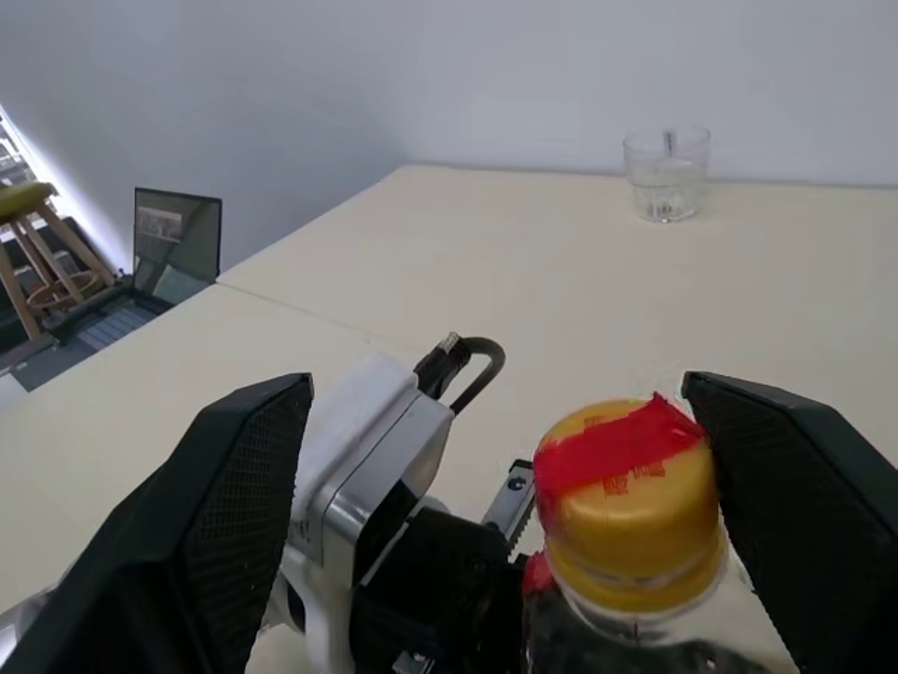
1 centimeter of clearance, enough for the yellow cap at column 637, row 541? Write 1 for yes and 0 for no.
0
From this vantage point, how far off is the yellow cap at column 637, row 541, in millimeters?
86 millimeters
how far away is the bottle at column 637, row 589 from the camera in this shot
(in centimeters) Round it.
9 centimeters
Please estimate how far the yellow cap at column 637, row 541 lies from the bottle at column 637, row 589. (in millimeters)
11 millimeters
